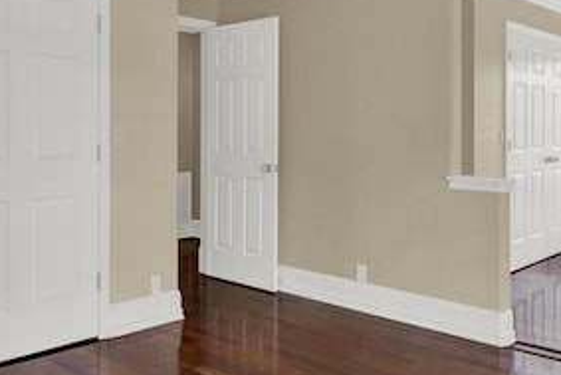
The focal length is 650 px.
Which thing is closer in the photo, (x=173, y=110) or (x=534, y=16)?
(x=173, y=110)

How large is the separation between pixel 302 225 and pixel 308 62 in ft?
4.08

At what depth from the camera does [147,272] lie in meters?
4.17

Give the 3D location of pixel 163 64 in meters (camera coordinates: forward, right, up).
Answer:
(4.17, -0.77, 0.80)

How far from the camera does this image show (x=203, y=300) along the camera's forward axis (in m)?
4.81

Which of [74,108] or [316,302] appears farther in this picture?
[316,302]

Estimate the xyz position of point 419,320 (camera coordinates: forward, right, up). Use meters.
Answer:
(4.34, 0.89, -0.85)

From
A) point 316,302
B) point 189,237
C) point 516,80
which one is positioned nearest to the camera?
point 316,302

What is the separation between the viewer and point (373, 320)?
4445 mm

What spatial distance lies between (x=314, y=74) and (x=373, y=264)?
1.47 meters

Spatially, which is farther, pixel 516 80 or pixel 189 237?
pixel 189 237

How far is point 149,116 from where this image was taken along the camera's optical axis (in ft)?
13.5

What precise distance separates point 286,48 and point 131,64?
4.95ft

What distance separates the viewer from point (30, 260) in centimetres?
359

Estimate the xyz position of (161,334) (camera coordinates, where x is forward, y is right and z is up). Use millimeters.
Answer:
(4045, -739, -894)

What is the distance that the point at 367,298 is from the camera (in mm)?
4624

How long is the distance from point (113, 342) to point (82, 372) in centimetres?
47

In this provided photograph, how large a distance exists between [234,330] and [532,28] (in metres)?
3.94

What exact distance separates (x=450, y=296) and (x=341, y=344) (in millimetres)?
794

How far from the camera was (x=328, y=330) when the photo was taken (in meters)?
4.19

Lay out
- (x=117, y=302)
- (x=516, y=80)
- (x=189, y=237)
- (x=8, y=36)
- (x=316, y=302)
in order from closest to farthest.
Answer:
(x=8, y=36), (x=117, y=302), (x=316, y=302), (x=516, y=80), (x=189, y=237)

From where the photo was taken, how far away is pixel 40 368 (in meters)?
3.46

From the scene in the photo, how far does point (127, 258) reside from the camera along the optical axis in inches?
160
